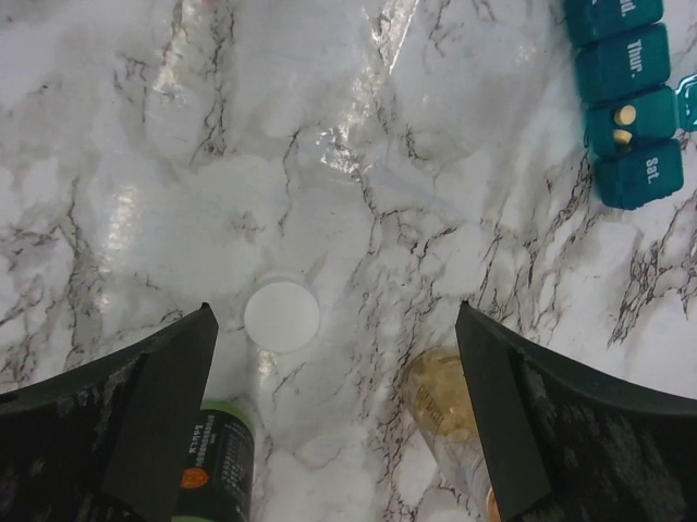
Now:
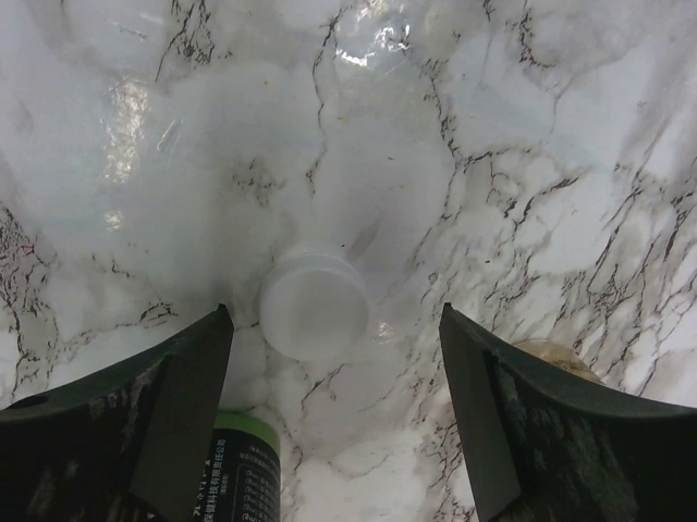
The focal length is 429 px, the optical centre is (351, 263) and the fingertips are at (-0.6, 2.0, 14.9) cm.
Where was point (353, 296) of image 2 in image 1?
[310, 307]
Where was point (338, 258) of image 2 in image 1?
[299, 279]
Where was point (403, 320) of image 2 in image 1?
[346, 328]
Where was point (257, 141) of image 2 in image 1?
[248, 201]
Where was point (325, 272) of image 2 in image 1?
[289, 285]
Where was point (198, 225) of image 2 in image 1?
[207, 255]
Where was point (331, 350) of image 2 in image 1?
[295, 350]
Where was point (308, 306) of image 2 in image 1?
[278, 309]
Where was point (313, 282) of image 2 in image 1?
[281, 292]
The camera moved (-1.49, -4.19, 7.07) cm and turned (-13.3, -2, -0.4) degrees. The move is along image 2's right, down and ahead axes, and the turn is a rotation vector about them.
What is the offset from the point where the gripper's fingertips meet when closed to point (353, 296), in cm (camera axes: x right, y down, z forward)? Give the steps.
Same point in image 1: (310, 307)
Lens distortion: small
With the camera's turn undone = (310, 307) rotated by (13.3, 2, 0.4) degrees = (325, 207)
Shift in y = 207 − 296 = -89 px
Pixels from centre = 207 − 263 = -56 px
Depth = (focal length × move down − pixels from centre × move ahead) / shift = (429 × (-4.19) − (-56) × 7.07) / (-89) = (-1797.51 − (-395.92)) / (-89) = -1401.59 / (-89) = 15.7 cm
Right of the camera = (x − centre x) × depth / focal length = (353 − 351) × 15.7 / 429 = 0.1 cm
Down from the camera = (y − centre y) × depth / focal length = (296 − 263) × 15.7 / 429 = 1.2 cm
Offset = (right, down, depth) − fingertips = (0.1, 1.2, 15.7) − (-0.6, 2.0, 14.9) = (0.7, -0.8, 0.8) cm
Between the fingers? maybe
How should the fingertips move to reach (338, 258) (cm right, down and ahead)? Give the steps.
Same point in image 1: (299, 279)
Lens distortion: small
With the camera's turn undone = (299, 279) rotated by (13.3, 2, 0.4) degrees = (314, 178)
Shift in y = 178 − 258 = -80 px
Pixels from centre = 178 − 263 = -85 px
Depth = (focal length × move down − pixels from centre × move ahead) / shift = (429 × (-4.19) − (-85) × 7.07) / (-80) = (-1797.51 − (-600.95)) / (-80) = -1196.56 / (-80) = 15.0 cm
Right of the camera = (x − centre x) × depth / focal length = (338 − 351) × 15.0 / 429 = -0.5 cm
Down from the camera = (y − centre y) × depth / focal length = (258 − 263) × 15.0 / 429 = -0.2 cm
Offset = (right, down, depth) − fingertips = (-0.5, -0.2, 15.0) − (-0.6, 2.0, 14.9) = (0.1, -2.2, 0.1) cm
Between the fingers? no
